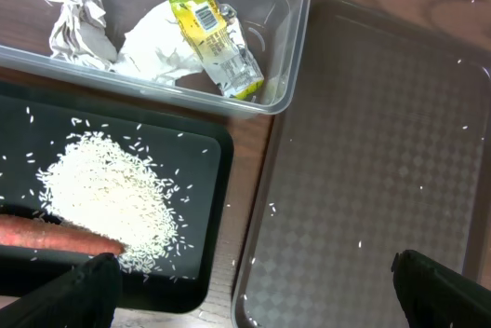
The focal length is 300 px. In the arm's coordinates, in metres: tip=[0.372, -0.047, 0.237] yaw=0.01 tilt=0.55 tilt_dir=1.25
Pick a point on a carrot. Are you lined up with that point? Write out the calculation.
Carrot: pixel (9, 230)
Where the gripper would land: (211, 203)
Gap right in the image ≈ -0.188 m
Gap up in the image ≈ -0.023 m
Image right, in the arm's axes = (cos(yaw), sin(yaw)) = (cos(0.01), sin(0.01)) = (1.000, 0.010)
Image up, in the arm's axes = (-sin(yaw), cos(yaw)) = (-0.010, 1.000)
Move = gap right * image right + gap up * image up = -0.188 * (1.000, 0.010) + (-0.023) * (-0.010, 1.000) = (-0.188, -0.025) m
Goal = tip + move = (0.372, -0.047) + (-0.188, -0.025) = (0.184, -0.072) m
Length of the move = sqrt((-0.188)^2 + (-0.025)^2) = 0.190 m
Lined up (within 0.02 m)? 0.190 >= 0.02, so no
